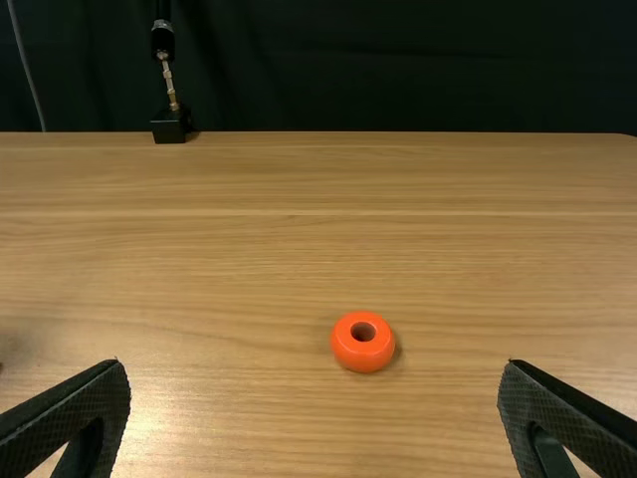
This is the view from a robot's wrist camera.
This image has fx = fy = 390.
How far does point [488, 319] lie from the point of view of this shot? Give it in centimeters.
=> From the viewpoint of this photo, point [488, 319] is 29.4 cm away.
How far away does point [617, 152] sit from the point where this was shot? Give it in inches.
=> The distance from the camera to point [617, 152] is 20.8 in.
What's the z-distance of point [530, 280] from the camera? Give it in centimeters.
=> The camera is separated from point [530, 280] by 32.8 cm.
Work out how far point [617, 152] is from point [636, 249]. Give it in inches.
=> The distance from point [617, 152] to point [636, 249] is 9.5 in.
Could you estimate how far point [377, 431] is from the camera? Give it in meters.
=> The estimated depth of point [377, 431] from the camera is 0.226 m.
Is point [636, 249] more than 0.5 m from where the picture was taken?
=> No
